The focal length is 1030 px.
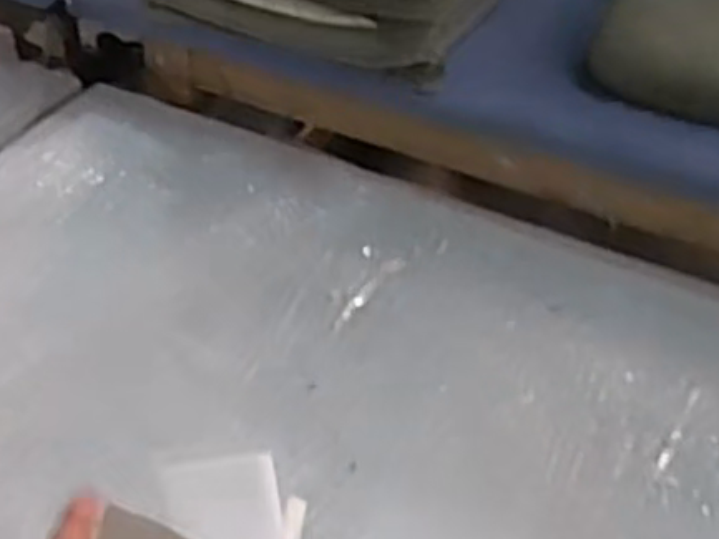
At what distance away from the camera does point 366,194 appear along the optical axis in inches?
54.63

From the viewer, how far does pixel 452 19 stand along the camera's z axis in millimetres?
1347

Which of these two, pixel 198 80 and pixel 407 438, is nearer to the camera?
pixel 407 438

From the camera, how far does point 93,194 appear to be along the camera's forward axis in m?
1.342

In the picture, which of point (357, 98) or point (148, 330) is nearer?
point (148, 330)

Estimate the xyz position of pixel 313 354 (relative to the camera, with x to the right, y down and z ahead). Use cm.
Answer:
(-5.8, 9.3, 117.6)

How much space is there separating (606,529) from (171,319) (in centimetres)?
49.9

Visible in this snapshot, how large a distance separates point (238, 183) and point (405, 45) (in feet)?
0.943

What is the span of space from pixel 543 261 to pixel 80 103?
2.428 feet

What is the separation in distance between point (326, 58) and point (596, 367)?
1.853ft

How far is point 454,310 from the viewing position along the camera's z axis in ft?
4.138

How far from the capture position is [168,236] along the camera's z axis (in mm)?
1279

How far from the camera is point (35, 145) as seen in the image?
1.432 m

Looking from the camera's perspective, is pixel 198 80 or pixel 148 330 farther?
pixel 198 80

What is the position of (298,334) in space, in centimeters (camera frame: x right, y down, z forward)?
(-7.6, 7.2, 119.2)

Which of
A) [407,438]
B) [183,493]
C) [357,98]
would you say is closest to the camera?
[183,493]

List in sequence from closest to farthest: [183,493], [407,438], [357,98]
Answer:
1. [183,493]
2. [407,438]
3. [357,98]

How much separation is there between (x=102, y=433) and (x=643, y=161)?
30.84 inches

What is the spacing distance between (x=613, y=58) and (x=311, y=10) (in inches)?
15.85

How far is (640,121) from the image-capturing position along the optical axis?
1400 millimetres

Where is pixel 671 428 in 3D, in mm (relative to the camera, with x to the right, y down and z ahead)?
(313, 160, 1144)

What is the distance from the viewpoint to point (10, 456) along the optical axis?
1015mm

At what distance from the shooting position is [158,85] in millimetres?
1606
